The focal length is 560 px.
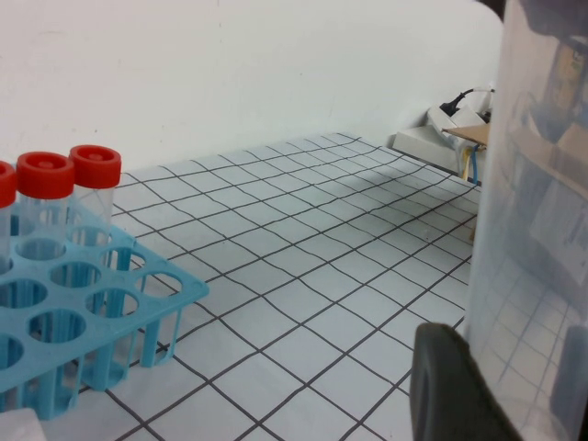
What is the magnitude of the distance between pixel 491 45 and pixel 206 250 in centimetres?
101.5

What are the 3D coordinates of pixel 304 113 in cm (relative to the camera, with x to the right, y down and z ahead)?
(1.2, -16.0, 79.7)

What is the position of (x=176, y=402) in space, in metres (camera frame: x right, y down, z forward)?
(-0.066, 0.098, 0.311)

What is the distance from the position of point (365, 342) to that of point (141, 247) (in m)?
0.173

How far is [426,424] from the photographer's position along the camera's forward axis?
7.8cm

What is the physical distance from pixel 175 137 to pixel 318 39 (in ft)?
0.817

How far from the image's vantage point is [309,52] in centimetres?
73.8

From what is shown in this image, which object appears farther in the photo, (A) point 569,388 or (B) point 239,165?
(B) point 239,165

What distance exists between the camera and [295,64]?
2.385 ft

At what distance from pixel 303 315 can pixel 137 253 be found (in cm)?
13.7

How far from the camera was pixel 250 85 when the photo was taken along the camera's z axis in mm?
677

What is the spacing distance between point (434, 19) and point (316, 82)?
32.2cm

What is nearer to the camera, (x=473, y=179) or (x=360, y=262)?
(x=360, y=262)

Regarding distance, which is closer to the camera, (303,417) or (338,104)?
(303,417)

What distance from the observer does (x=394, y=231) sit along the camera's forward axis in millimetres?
619

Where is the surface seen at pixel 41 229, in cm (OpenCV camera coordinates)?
(-14.2, 0.2, 31.4)

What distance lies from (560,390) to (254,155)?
65.1 cm

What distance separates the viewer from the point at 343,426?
32.5cm

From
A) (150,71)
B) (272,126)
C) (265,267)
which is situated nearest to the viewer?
(265,267)

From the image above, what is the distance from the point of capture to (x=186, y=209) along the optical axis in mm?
545

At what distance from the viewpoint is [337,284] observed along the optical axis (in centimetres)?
47.7

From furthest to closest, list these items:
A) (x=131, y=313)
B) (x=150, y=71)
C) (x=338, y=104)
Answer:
(x=338, y=104), (x=150, y=71), (x=131, y=313)

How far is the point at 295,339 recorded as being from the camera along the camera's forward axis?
391 mm
